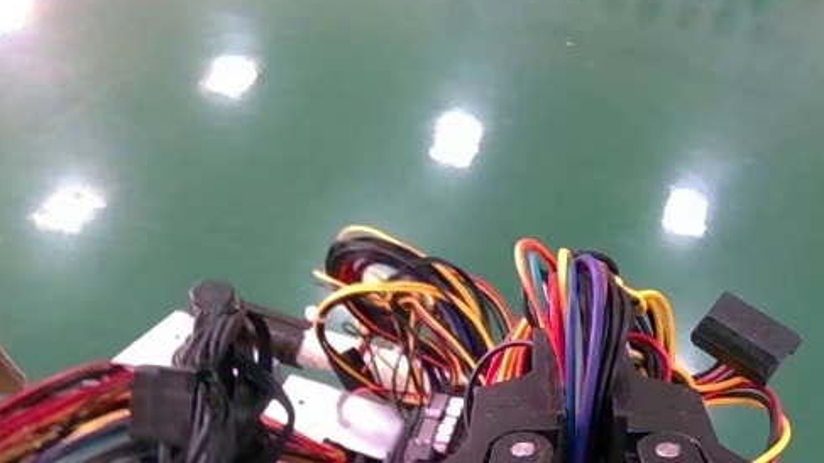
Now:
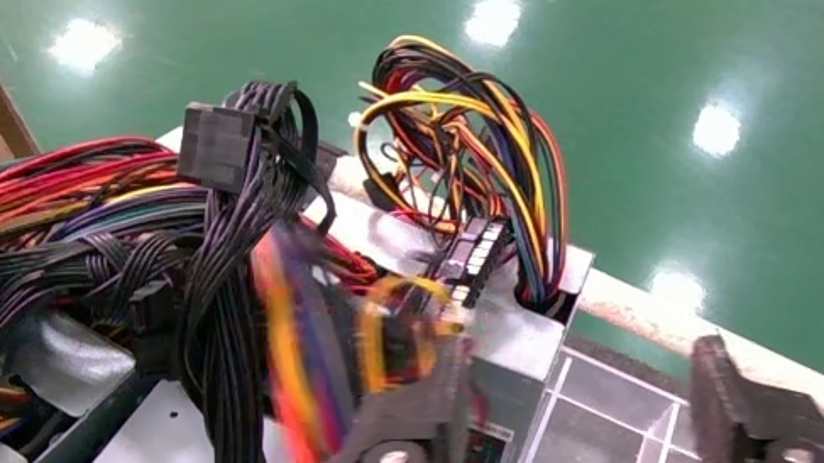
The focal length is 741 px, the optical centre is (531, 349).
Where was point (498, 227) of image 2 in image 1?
[459, 401]
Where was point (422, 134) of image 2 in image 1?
[379, 310]
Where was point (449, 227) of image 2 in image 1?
[414, 400]
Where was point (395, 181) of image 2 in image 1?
[358, 356]
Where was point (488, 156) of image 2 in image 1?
[442, 331]
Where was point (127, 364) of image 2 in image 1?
out of view
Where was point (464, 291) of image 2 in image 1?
out of view
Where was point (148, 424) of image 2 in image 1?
out of view
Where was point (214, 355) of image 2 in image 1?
out of view
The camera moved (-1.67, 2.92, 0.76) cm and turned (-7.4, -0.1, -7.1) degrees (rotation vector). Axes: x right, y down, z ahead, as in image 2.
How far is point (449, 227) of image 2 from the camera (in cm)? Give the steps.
Match in image 1: (414, 400)
Lens distortion: small
With the camera's turn undone = (414, 400) rotated by (7.4, 0.1, 7.1) degrees = (416, 290)
Shift in y = 290 − 227 = 63 px
Pixels from centre = 290 − 349 = -59 px
Depth = (focal length × move down − pixels from centre × move ahead) ÷ shift = (741 × 2.92 − (-59) × 0.76) ÷ 63 = (2163.72 − (-44.84)) ÷ 63 = 2208.56 ÷ 63 = 35.1 cm
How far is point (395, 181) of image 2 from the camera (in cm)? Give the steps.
Match in image 1: (358, 356)
Lens distortion: small
With the camera's turn undone = (358, 356) rotated by (7.4, 0.1, 7.1) degrees = (364, 238)
Shift in y = 238 − 181 = 57 px
Pixels from centre = 238 − 349 = -111 px
Depth = (focal length × move down − pixels from centre × move ahead) ÷ shift = (741 × 2.92 − (-111) × 0.76) ÷ 57 = (2163.72 − (-84.36)) ÷ 57 = 2248.08 ÷ 57 = 39.4 cm
